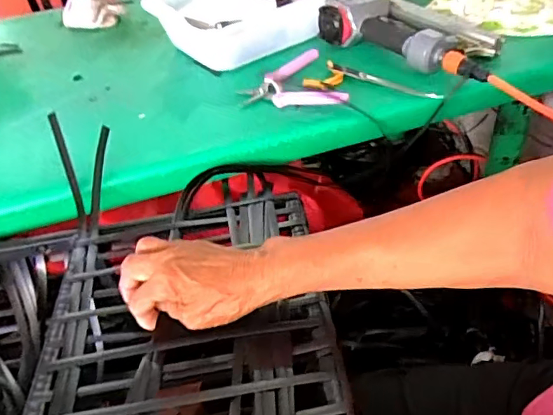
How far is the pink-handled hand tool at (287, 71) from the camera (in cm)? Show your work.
Edge pixels: (243, 104), (348, 98)
Physical span across the view ≈ 14.0 cm
Apparent span = √((348 - 243)² + (104 - 98)²) = 105 px
Focal length ≈ 500 px
Distance from the camera = focal length · physical span / apparent span = 500 · 14.0 / 105 = 66.7 cm
